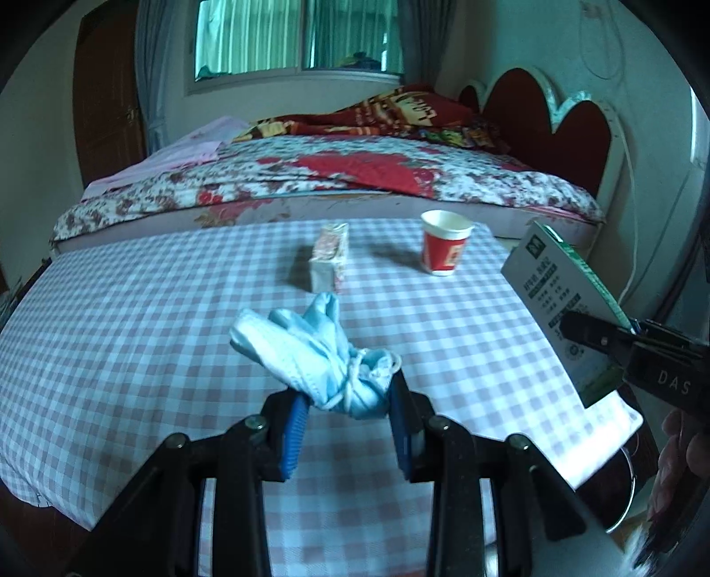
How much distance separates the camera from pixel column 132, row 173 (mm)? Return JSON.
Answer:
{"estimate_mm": 650}
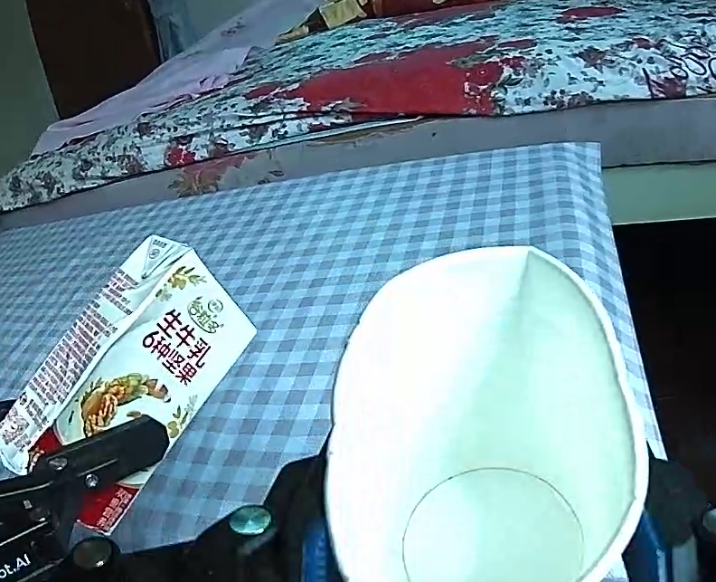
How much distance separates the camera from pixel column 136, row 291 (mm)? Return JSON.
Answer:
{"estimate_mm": 194}
